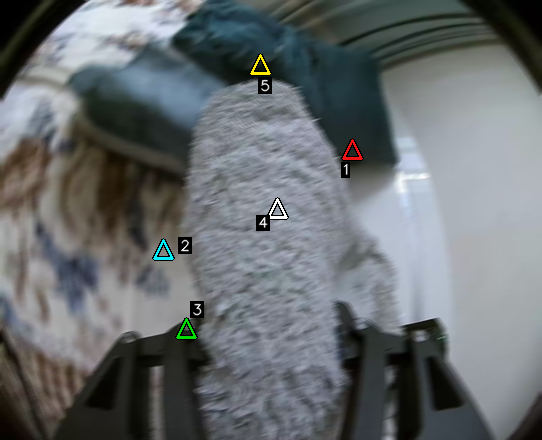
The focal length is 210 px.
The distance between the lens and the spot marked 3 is 3.0 inches.
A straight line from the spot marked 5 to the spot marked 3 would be 24.8 inches long.
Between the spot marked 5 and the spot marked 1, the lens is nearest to the spot marked 5.
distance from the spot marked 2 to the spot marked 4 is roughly 10.8 inches
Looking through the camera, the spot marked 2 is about 11.6 inches away.
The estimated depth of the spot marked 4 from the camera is 3.4 inches.
